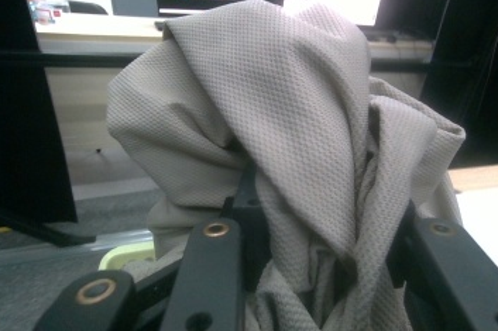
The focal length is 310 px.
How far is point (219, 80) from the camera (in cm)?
8.6
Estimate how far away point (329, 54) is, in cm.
8.4
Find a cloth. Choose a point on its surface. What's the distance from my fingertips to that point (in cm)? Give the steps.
Where the fingertips would meet: pixel (308, 182), depth ≈ 11.4 cm
Cloth: pixel (251, 79), depth ≈ 8.4 cm
Forward = object depth - fingertip depth = 8.4 - 11.4 = -3.0 cm
Right of the fingertips ≈ -1.8 cm
Down from the fingertips ≈ -3.0 cm
Distance = √(forward² + right² + down²) = √((-3.0)² + (-1.8)² + (-3.0)²) = 4.6 cm
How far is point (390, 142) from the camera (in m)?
0.085
